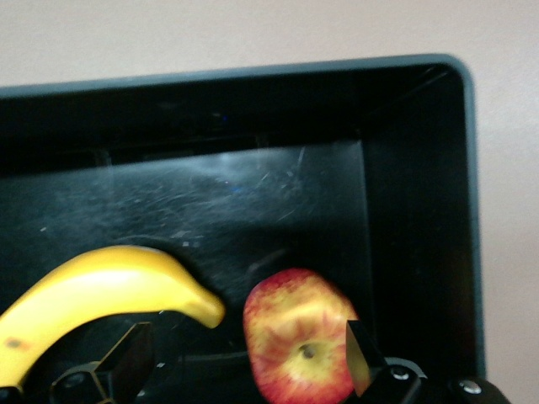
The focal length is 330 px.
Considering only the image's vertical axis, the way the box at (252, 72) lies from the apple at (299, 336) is up.
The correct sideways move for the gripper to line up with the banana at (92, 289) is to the left.
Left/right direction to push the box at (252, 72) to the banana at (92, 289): left.
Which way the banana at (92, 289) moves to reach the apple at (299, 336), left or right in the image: right.
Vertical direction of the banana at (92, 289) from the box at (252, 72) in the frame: down
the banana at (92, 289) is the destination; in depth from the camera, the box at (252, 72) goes farther
